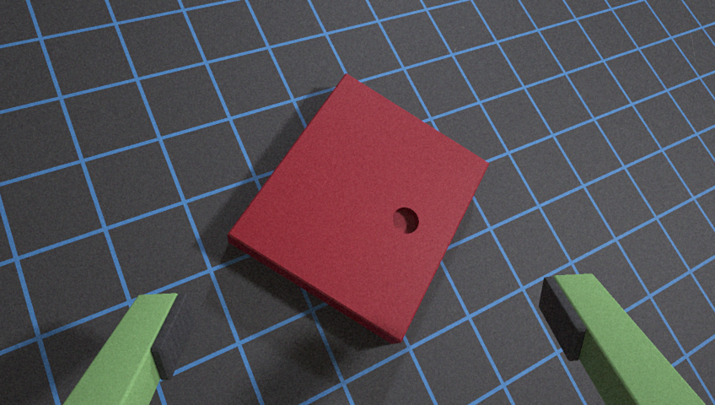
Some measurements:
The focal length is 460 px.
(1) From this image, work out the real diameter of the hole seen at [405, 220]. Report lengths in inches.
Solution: 0.3
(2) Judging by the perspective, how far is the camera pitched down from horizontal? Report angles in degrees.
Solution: 67
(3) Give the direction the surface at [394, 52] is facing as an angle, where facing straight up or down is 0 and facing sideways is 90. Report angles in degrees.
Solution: 0
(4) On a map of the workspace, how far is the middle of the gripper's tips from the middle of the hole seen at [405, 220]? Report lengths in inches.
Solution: 1.4
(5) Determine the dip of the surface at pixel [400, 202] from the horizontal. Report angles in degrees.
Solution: 0
